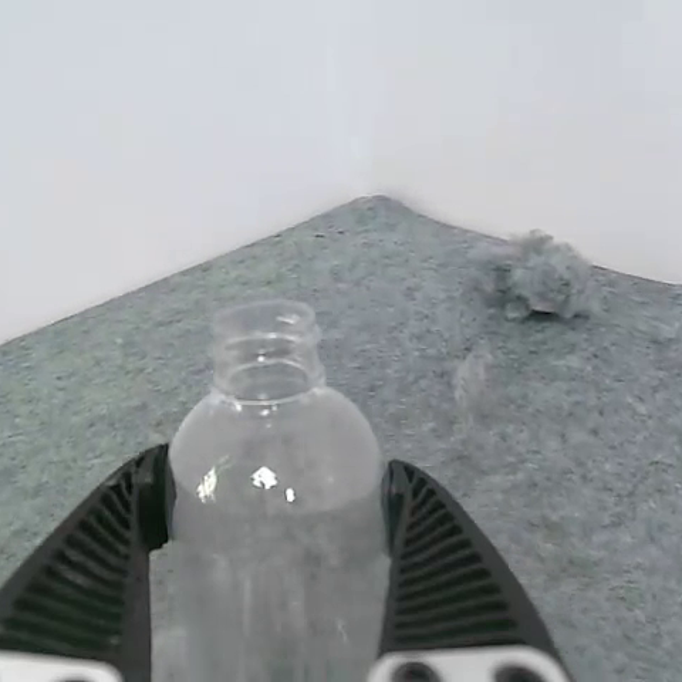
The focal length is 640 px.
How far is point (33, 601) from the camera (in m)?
0.086
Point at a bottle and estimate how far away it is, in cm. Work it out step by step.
Location: (276, 462)
Opposite edges: (176, 491), (380, 491)
Span in pixels = 380 − 176 = 204 px
Real span ≈ 3.9 cm
Depth = focal length × real span / span in pixels = 640 × 3.9 / 204 = 12.2 cm
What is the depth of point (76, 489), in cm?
31.8
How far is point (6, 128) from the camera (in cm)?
40.9
